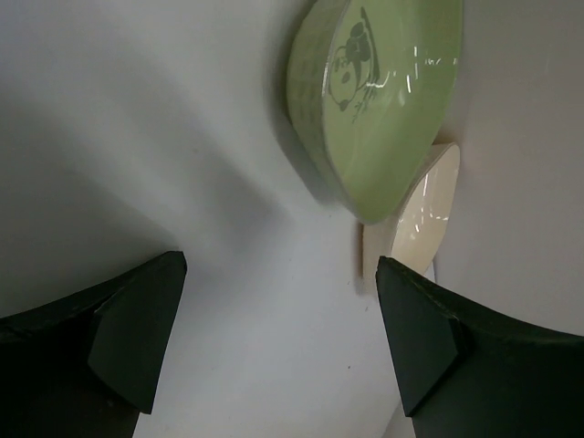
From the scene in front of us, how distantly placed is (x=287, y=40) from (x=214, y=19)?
0.136ft

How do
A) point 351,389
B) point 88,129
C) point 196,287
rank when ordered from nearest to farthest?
point 88,129, point 196,287, point 351,389

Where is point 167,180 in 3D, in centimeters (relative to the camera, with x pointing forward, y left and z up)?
(13.3, 4.6, 1.6)

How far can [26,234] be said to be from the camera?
10.2 cm

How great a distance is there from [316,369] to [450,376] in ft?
0.843

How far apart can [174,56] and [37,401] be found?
0.340 ft

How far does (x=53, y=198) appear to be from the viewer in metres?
0.104

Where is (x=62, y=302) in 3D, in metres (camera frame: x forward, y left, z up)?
(0.091, 0.059, -0.021)

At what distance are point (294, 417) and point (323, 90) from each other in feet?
0.939

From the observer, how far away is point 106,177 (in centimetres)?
11.4

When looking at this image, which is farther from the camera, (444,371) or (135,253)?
(135,253)

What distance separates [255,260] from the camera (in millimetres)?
193

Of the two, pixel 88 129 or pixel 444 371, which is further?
pixel 88 129

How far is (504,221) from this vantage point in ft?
1.216

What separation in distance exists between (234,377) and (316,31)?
18.9 centimetres

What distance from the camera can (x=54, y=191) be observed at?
0.104 m

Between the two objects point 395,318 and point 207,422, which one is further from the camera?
point 207,422

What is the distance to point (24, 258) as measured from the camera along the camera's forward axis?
0.103m

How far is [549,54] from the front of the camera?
0.682 feet

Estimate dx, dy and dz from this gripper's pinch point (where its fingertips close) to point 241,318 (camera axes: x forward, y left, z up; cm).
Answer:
(5.0, 2.2, -3.6)

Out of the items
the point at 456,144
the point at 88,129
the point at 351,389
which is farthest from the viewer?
the point at 351,389

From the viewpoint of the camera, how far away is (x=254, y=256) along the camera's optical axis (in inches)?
7.50

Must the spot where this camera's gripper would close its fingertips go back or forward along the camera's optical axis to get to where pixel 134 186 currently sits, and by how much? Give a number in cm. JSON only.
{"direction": "back", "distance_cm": 2.7}

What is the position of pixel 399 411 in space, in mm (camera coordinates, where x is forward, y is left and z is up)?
(804, -242, -429)

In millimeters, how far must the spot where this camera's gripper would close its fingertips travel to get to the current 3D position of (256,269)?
49

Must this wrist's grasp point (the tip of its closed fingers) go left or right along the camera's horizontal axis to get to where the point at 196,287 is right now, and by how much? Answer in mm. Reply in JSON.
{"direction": "left", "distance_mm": 37}

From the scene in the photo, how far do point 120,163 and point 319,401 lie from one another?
32.0 cm
